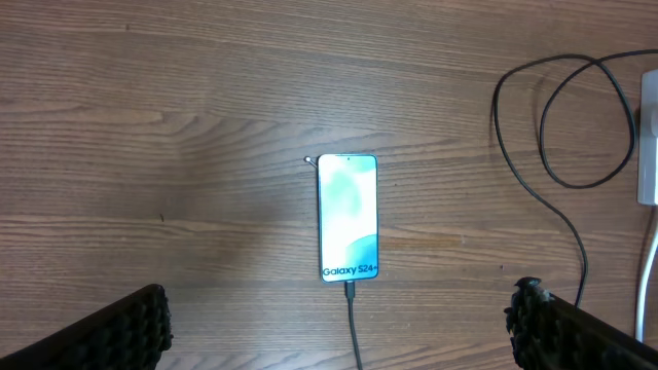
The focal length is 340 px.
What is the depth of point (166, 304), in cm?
9.4
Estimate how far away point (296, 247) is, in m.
0.413
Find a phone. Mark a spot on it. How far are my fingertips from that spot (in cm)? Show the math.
Where the fingertips would meet: pixel (326, 304), depth ≈ 9.5 cm
Phone: pixel (348, 217), depth ≈ 41.5 cm
Ahead = object depth - fingertip depth = 41.5 - 9.5 = 32.0 cm
Right of the fingertips ≈ 2.3 cm
Down from the fingertips ≈ 0.5 cm
Total distance = √(ahead² + right² + down²) = √(32.0² + 2.3² + 0.5²) = 32.1 cm
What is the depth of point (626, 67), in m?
0.508
